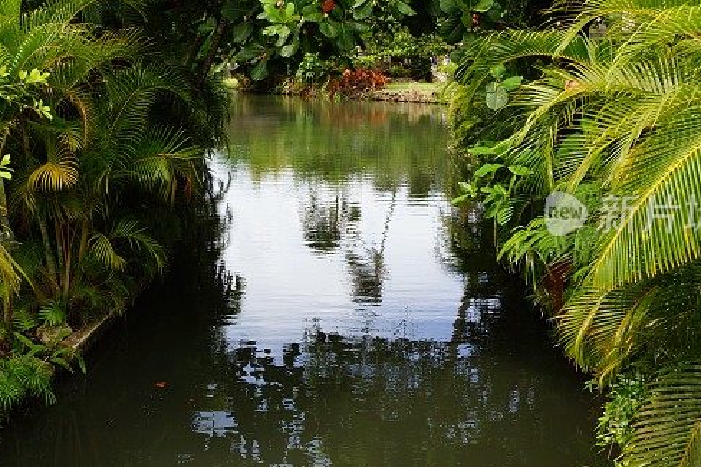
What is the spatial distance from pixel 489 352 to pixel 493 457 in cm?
215

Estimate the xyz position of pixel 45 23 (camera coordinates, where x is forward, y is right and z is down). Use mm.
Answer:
(6805, -2299, -1580)

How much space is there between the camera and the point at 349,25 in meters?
5.73

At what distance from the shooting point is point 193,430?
6398mm

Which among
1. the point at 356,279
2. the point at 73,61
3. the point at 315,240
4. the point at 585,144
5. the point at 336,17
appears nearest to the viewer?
the point at 585,144

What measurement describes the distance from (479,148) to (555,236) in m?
1.45

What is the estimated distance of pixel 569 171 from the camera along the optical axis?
203 inches

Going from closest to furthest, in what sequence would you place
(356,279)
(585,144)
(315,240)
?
(585,144) < (356,279) < (315,240)

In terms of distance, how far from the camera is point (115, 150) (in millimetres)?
7799

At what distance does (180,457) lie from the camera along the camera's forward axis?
19.5ft

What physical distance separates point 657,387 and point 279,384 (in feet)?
12.7

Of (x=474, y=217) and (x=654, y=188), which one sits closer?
(x=654, y=188)

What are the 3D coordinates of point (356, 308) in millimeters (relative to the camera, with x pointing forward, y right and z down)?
(9395, 61, 754)

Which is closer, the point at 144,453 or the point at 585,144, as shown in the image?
the point at 585,144

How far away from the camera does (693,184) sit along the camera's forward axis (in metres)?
3.07

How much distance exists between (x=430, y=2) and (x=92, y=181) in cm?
329

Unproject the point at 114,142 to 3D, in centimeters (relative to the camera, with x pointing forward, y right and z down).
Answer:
(778, -202, -77)

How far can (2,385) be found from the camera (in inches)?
242

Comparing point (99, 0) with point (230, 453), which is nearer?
point (230, 453)

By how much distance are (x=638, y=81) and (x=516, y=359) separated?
14.3ft

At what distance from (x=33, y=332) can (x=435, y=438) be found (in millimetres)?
3414

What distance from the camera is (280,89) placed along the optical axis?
39544 mm

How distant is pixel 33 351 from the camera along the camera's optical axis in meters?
6.85
